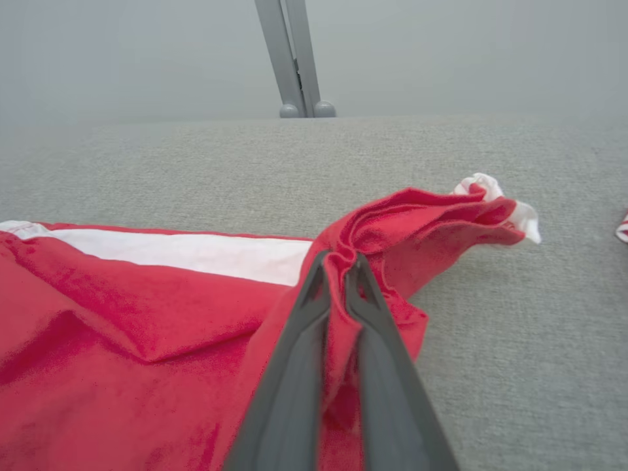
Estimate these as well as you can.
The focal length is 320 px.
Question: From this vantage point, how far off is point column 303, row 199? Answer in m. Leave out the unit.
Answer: 0.233

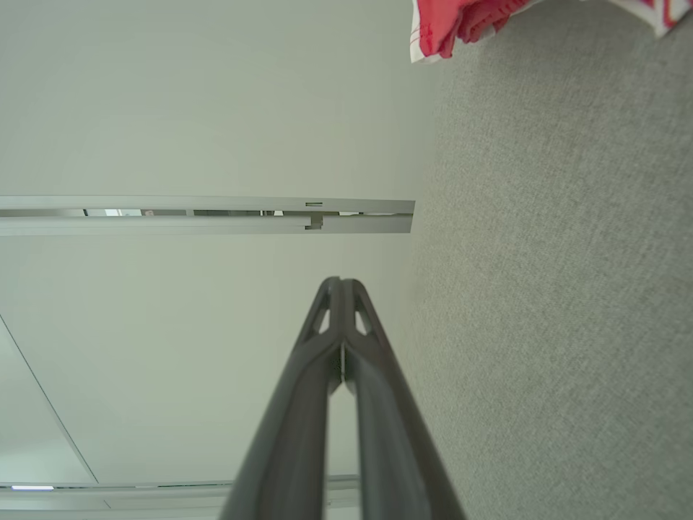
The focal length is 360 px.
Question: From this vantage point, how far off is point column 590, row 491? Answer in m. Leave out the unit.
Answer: 0.163

